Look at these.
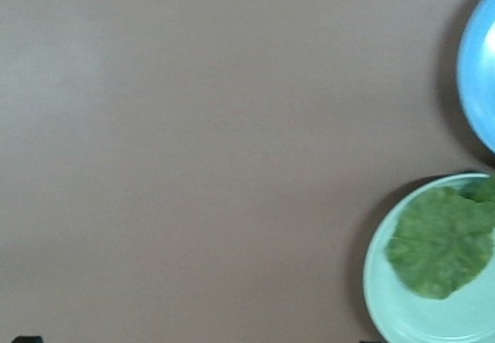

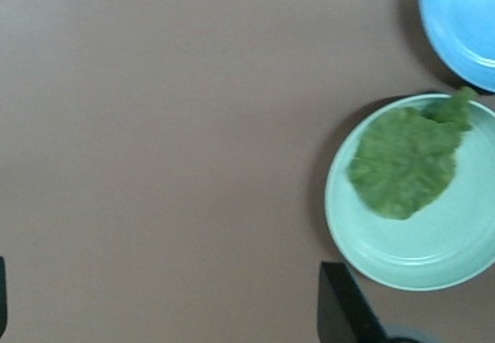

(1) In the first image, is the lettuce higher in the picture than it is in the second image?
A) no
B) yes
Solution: A
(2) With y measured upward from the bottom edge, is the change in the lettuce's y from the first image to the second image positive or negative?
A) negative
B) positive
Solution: B
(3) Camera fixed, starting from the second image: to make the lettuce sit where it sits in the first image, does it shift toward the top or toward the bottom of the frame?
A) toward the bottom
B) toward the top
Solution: A
